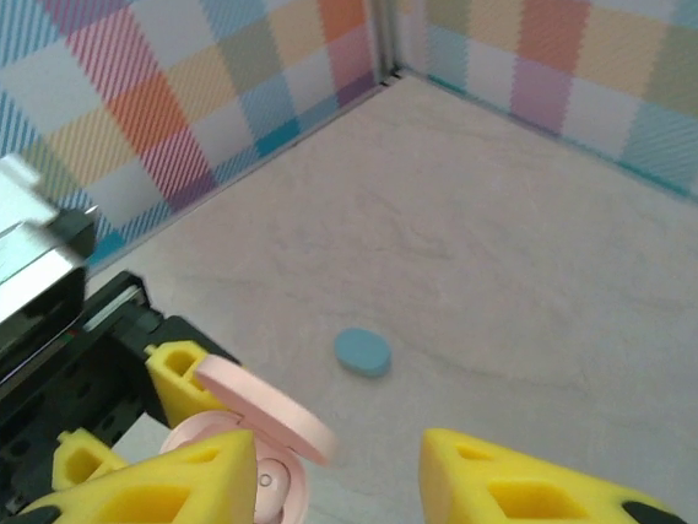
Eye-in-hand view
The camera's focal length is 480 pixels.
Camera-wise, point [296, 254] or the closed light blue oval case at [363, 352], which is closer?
closed light blue oval case at [363, 352]

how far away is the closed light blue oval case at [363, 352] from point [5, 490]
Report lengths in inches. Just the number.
14

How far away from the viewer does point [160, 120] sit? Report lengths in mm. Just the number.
676

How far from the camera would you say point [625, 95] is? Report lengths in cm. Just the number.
58

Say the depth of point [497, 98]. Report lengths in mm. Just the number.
742

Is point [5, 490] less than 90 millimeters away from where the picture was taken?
no

